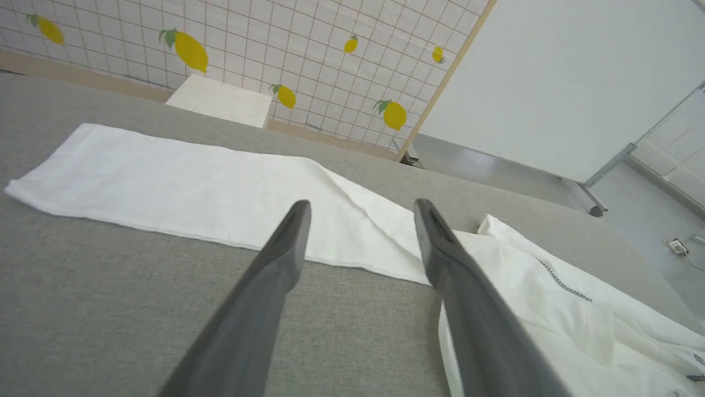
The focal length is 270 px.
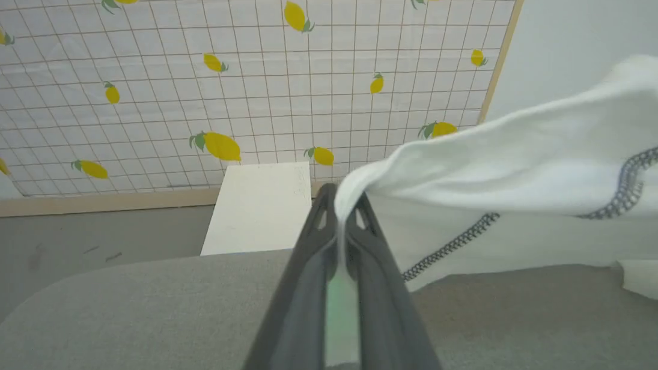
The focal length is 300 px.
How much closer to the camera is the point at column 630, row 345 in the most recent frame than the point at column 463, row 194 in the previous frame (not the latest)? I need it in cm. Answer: 15.3 centimeters
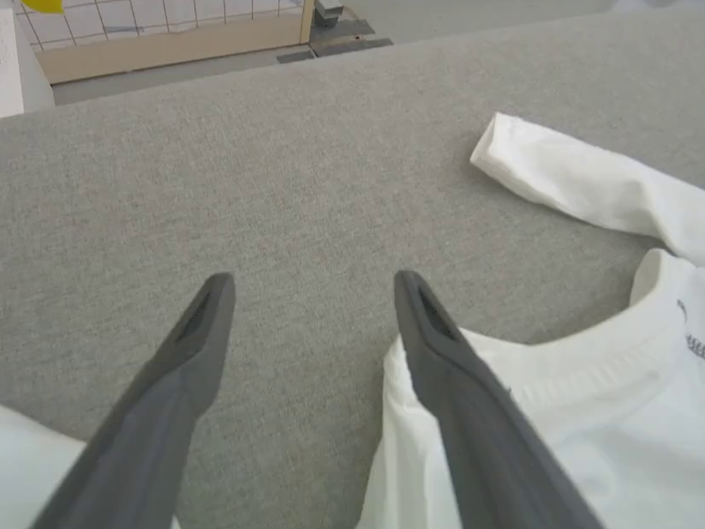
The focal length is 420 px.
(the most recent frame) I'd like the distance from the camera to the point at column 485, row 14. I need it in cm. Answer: About 98.3 centimeters
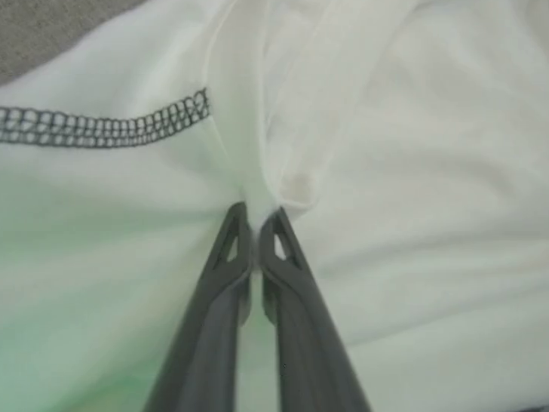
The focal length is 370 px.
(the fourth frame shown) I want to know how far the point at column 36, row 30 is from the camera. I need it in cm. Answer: About 9.7 centimeters
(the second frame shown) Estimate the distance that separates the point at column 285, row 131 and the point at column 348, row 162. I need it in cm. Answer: About 19.8 centimeters
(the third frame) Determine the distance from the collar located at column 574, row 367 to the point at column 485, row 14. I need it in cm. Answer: About 103.4 centimeters
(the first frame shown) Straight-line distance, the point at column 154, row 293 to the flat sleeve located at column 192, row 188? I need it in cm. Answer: About 9.1 centimeters
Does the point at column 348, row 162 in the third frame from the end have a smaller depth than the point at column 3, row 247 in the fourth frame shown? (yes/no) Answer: No
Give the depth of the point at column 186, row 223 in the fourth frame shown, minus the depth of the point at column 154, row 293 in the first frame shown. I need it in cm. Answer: -5.7 centimeters
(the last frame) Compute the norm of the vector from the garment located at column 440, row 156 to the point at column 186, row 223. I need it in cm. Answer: About 9.5 centimeters
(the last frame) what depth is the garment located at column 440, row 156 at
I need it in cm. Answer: About 13.9 centimeters
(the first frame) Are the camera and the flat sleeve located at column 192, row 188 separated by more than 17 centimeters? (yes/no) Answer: Yes
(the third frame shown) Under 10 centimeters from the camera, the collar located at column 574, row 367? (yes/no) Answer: No
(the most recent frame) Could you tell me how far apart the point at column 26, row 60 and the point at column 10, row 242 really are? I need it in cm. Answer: About 5.1 centimeters
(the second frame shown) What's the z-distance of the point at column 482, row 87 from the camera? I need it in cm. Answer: About 71.2 centimeters
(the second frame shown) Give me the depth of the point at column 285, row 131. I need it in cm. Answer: About 73.9 centimeters
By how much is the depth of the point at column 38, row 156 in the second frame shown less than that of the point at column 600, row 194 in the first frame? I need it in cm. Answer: 80.1 centimeters
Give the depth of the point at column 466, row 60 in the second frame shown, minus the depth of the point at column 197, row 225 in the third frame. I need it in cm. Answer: 47.4 centimeters
